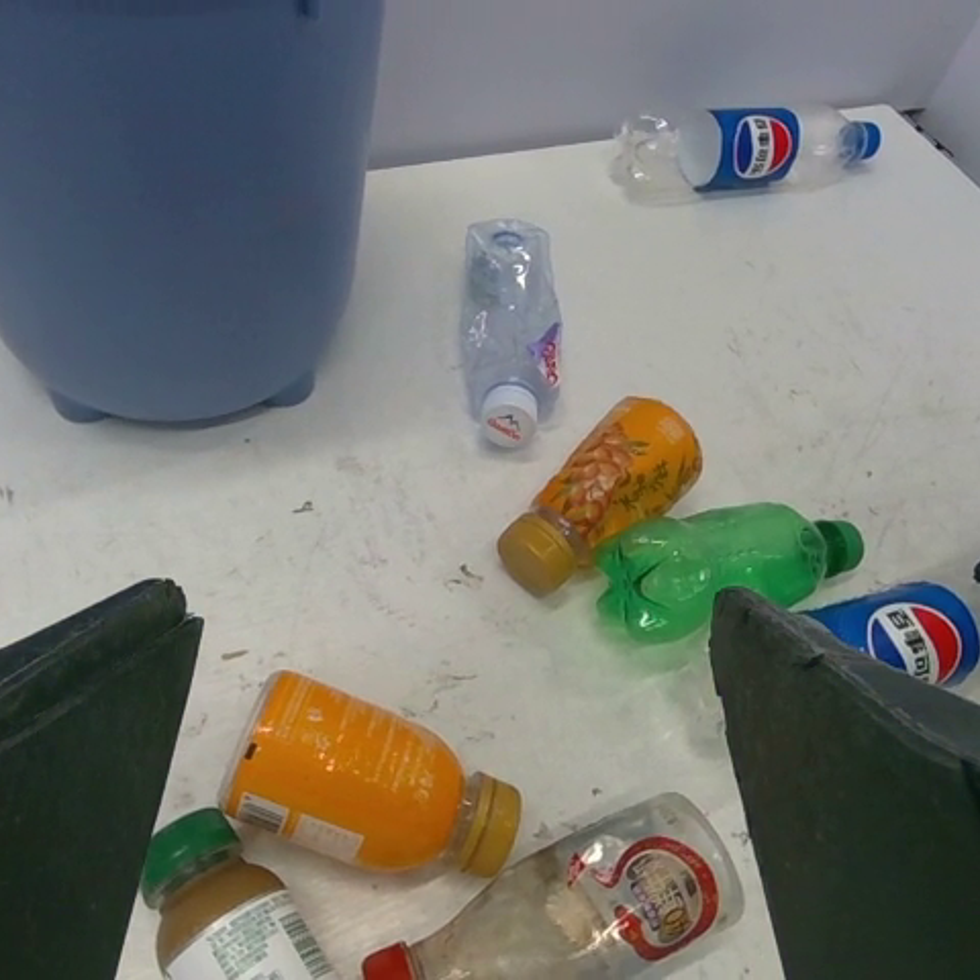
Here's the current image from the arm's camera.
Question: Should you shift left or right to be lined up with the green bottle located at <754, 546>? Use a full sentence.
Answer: From the hand's current position, the green bottle located at <754, 546> is to the right.

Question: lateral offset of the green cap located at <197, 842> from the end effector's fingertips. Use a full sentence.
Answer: Taken left-right from the claw, the green cap located at <197, 842> is located 4.0 inches left.

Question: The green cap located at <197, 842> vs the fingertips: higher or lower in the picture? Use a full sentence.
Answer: In the picture, the green cap located at <197, 842> appears lower than the fingertips.

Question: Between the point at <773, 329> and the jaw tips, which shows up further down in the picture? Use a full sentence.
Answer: In the picture, the jaw tips appear further down.

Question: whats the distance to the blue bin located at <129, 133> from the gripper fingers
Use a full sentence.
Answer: Measured at the fingertips, my distance to the blue bin is 10.3 inches.

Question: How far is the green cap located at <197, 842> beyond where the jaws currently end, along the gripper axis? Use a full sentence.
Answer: In the pointing direction, the distance still to close between the jaws and the green cap located at <197, 842> is 1.1 inches.

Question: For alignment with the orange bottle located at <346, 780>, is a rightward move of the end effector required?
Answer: nope

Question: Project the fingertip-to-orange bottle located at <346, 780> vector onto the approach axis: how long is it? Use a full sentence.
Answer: The approach depth from the fingertips to the orange bottle located at <346, 780> is about 2.0 inches.

